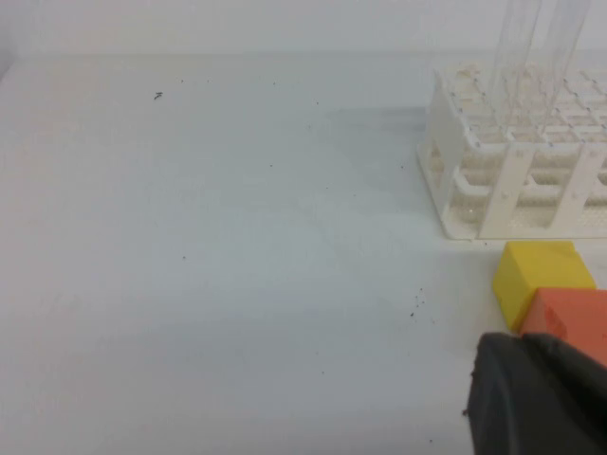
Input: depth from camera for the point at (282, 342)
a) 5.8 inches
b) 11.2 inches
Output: b
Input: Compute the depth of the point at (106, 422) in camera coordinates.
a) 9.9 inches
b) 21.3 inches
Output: a
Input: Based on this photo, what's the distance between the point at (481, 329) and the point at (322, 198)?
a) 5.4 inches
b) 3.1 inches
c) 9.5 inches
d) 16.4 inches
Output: a
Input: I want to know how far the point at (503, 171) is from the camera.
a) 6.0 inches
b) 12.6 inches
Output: b
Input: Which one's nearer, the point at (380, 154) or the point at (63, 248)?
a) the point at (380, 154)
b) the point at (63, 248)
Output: b
